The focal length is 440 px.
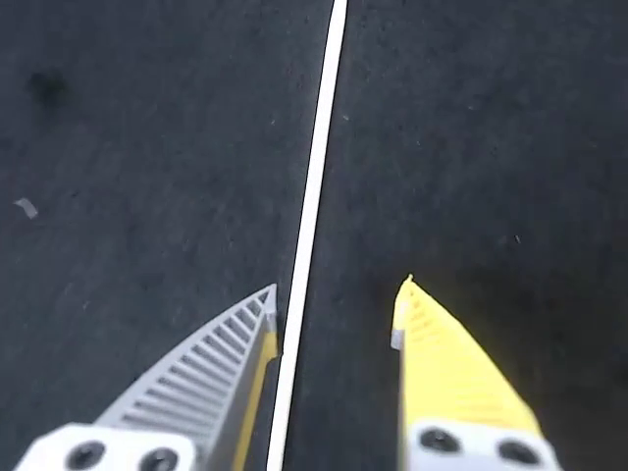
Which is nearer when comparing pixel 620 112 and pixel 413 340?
pixel 413 340

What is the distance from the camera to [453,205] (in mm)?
170

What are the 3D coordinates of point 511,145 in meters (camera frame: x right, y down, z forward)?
(0.075, -0.034, 0.169)

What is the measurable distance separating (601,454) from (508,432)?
11.4cm

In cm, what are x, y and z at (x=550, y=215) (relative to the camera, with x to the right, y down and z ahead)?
(8.8, -0.8, 16.5)

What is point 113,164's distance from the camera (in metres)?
0.19

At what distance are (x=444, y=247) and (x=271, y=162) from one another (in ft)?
0.25

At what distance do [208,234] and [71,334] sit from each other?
0.235 ft

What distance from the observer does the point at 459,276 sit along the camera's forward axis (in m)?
0.17

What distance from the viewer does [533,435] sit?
3.07 inches

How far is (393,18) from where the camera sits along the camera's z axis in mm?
178

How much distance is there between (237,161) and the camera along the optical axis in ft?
0.60

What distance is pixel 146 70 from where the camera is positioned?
0.627 ft

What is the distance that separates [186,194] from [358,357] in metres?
0.10

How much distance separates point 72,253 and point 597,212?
8.22 inches

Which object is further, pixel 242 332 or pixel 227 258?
pixel 227 258

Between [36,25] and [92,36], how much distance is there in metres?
0.03

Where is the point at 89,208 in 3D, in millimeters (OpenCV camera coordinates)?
(-95, -12, 190)

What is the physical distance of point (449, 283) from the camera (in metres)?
0.17

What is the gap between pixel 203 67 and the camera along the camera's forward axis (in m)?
0.19

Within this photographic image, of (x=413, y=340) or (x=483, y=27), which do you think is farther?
(x=483, y=27)
